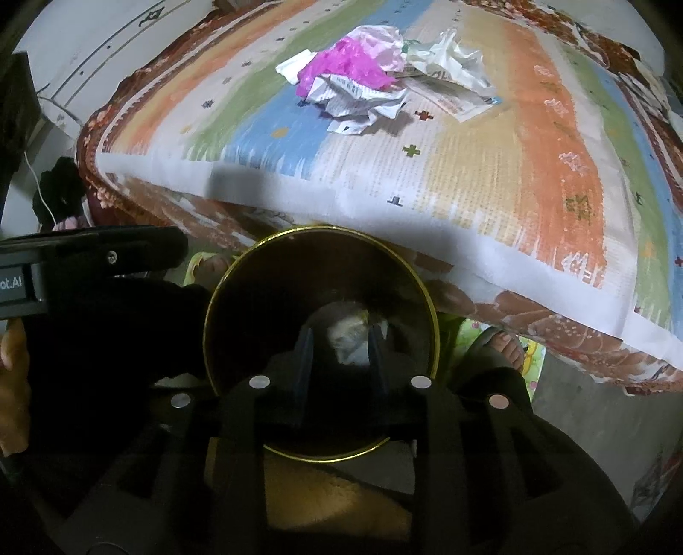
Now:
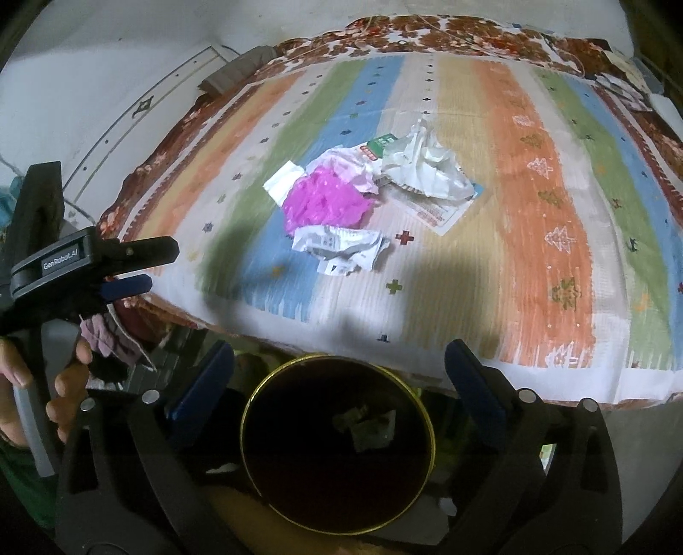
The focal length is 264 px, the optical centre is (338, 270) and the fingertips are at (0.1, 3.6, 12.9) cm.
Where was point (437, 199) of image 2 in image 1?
[460, 89]
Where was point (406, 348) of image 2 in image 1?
[419, 216]
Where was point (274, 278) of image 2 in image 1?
[275, 139]
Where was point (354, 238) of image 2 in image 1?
[376, 94]
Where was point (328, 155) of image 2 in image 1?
[356, 32]
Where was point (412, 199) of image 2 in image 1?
[433, 88]
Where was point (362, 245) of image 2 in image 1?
[385, 99]
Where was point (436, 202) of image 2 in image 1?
[458, 95]
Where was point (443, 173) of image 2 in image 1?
[468, 71]
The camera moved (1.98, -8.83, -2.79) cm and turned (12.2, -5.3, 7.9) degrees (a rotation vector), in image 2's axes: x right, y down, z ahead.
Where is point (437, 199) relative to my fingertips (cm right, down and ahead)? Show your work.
Match in image 1: (460, 89)
Lens distortion: too large to triangulate
Depth: about 29.1 cm
Right of the camera: about 11.8 cm
Down from the camera: about -8.5 cm
From the fingertips = (right, down, depth) - fingertips = (11.8, -8.5, 29.1) - (0.1, 3.6, 12.9) = (11.7, -12.1, 16.2) cm
Would closing now pinch that exact spot? no
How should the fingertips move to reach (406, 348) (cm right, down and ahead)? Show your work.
Match in image 1: (419, 216)
Lens distortion: too large to triangulate
Depth: about 24.4 cm
Right of the camera: about 6.6 cm
Down from the camera: about 7.7 cm
From the fingertips = (right, down, depth) - fingertips = (6.6, 7.7, 24.4) - (0.1, 3.6, 12.9) = (6.5, 4.1, 11.5) cm
Would closing now pinch that exact spot? no
